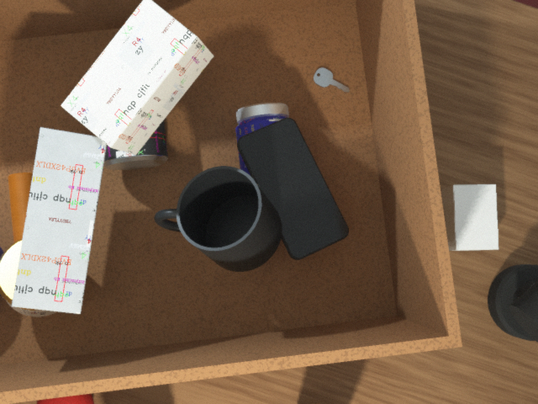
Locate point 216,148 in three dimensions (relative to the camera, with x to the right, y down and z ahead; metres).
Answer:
(-0.062, -0.063, 0.831)

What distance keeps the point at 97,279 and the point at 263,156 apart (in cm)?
24.6

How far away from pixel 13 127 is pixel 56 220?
0.234 meters

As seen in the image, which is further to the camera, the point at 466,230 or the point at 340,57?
the point at 340,57

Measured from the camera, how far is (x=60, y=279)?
0.646 metres

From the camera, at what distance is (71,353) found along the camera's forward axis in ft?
2.650

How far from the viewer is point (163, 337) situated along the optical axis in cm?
81.2

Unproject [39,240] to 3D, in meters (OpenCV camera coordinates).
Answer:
(-0.211, 0.035, 0.643)

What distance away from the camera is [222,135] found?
83.3 cm

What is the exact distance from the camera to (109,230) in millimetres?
820

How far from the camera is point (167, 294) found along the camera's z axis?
0.816 metres

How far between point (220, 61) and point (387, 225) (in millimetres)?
279

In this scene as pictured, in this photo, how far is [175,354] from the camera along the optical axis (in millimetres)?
703

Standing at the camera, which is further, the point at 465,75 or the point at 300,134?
the point at 465,75

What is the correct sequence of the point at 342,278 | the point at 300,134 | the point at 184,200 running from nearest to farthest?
1. the point at 184,200
2. the point at 300,134
3. the point at 342,278

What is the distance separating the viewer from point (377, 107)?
31.27 inches

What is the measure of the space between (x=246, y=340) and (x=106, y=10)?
396mm
